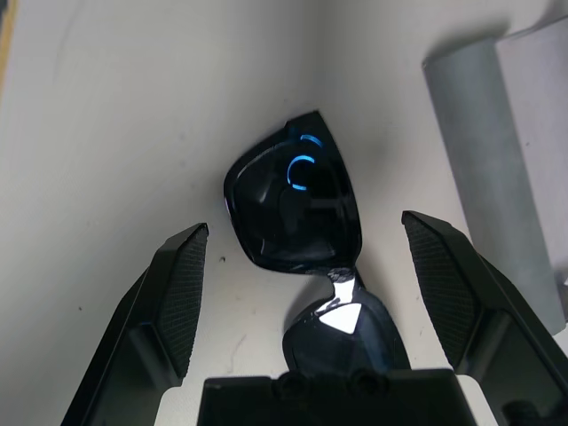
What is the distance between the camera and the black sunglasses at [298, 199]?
0.162 metres

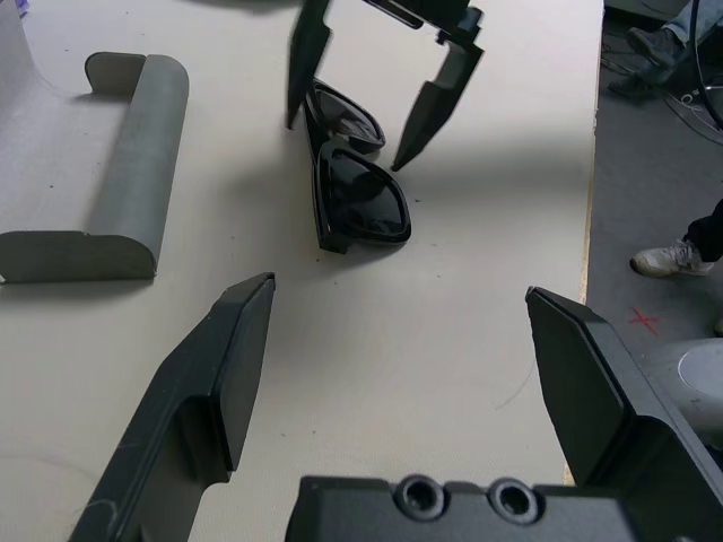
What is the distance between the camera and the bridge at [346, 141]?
0.265 metres

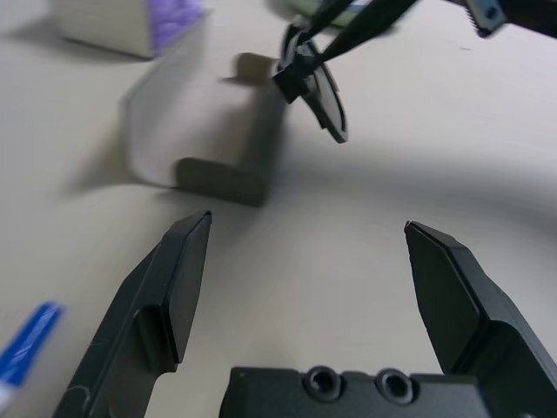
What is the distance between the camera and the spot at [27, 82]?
0.275 metres

